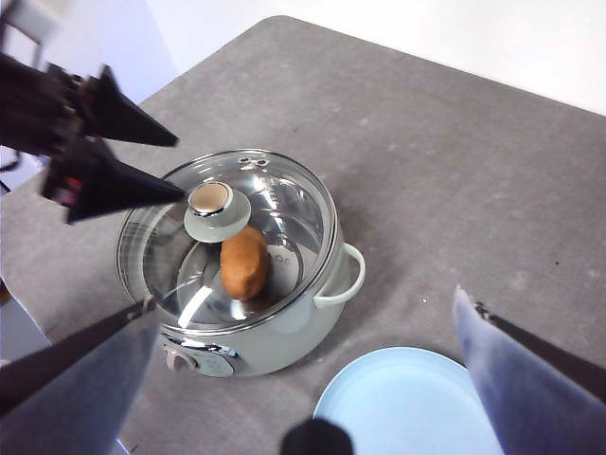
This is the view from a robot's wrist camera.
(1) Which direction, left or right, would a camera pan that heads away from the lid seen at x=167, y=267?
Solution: right
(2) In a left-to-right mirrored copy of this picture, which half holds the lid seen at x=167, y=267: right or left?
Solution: right
